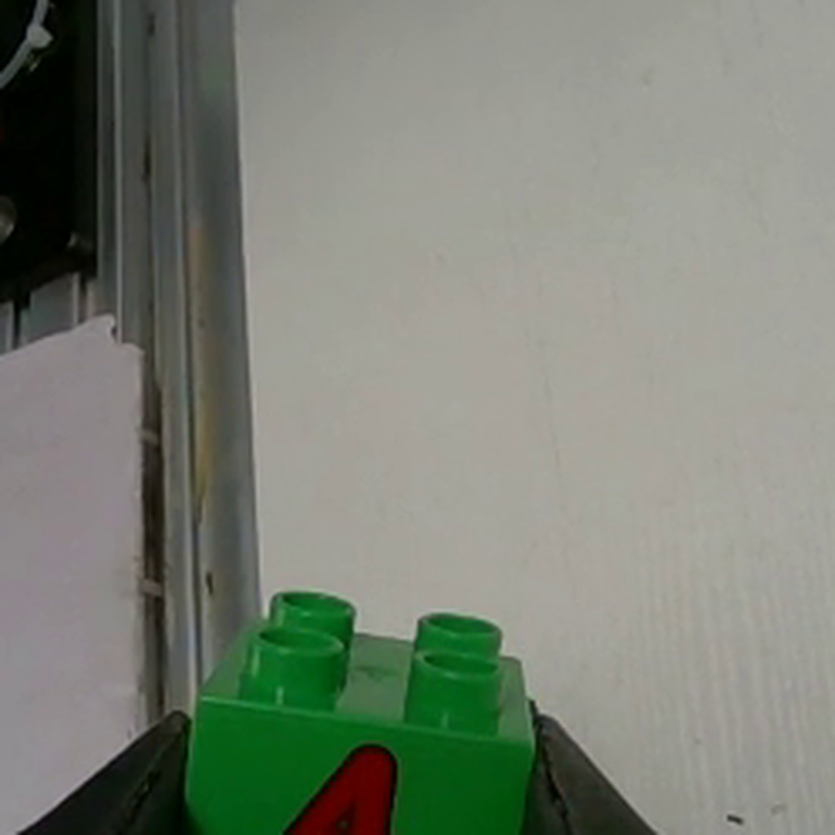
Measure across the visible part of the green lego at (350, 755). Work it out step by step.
True size ≈ 3.1 cm
Edges: (196, 732), (529, 783)
Size in the image = √((529 − 196)² + (783 − 732)²) = 337 px
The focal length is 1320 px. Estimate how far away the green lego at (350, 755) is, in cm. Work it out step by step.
Distance from the camera = focal length × true size ÷ size in the image = 1320 × 3.1 ÷ 337 = 12.1 cm
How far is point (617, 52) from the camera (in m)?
0.362
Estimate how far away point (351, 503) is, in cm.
36.9
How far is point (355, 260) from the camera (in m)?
0.390
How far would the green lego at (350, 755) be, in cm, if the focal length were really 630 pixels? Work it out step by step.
Distance from the camera = focal length × true size ÷ size in the image = 630 × 3.1 ÷ 337 = 5.8 cm
